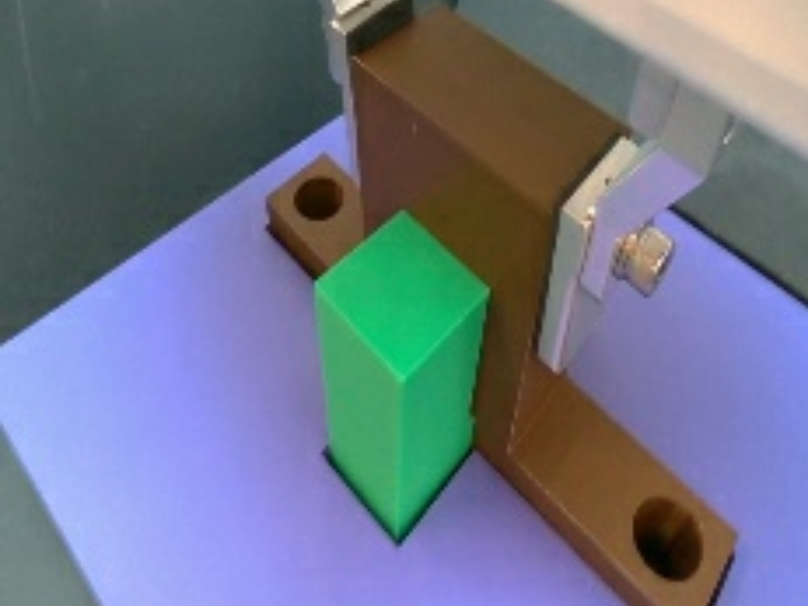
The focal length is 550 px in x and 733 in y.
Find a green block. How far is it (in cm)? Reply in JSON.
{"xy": [407, 380], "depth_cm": 11.9}
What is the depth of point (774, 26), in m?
0.063
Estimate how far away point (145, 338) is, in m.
0.184
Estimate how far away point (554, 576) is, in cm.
15.6
